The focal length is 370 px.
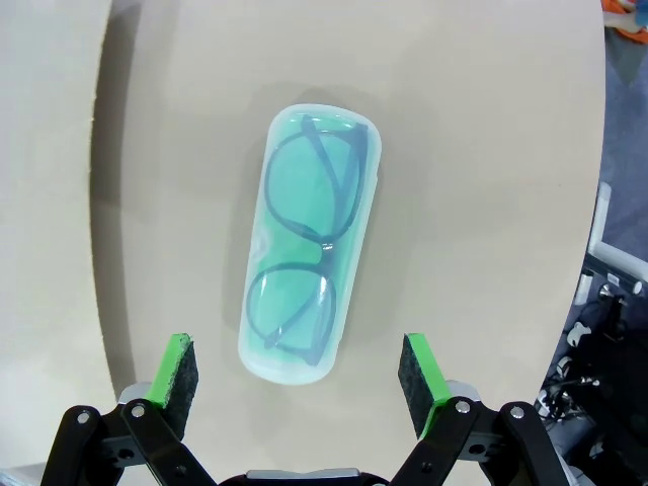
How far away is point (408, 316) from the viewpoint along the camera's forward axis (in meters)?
0.24

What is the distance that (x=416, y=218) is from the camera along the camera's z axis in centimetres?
22.4

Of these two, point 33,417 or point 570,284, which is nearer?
point 33,417

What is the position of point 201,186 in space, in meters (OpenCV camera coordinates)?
(-0.075, -0.038, 0.212)

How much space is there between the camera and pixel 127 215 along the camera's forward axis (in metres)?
0.21

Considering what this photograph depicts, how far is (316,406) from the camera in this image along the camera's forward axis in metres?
0.26

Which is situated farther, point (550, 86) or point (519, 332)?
point (519, 332)

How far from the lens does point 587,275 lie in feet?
3.96

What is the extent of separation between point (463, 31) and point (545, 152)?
99mm

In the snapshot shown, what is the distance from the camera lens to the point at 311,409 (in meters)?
0.26

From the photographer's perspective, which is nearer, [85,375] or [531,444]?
[531,444]

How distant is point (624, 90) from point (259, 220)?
159.5 centimetres

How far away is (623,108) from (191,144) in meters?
1.58

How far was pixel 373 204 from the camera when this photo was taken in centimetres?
22.0

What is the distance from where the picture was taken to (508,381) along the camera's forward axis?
10.45 inches

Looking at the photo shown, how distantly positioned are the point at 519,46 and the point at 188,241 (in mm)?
256

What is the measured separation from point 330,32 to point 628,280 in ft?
4.16

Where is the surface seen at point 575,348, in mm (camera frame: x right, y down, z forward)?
(1078, 424, 1279)

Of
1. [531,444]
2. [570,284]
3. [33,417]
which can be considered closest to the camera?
[531,444]

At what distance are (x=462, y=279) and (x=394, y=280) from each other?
48 mm

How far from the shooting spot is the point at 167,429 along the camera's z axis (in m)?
0.08

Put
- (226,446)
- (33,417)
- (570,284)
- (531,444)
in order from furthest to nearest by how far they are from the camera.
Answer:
(226,446) > (570,284) > (33,417) > (531,444)

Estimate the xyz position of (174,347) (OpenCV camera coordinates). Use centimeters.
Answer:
(-5.5, 3.5, 12.2)
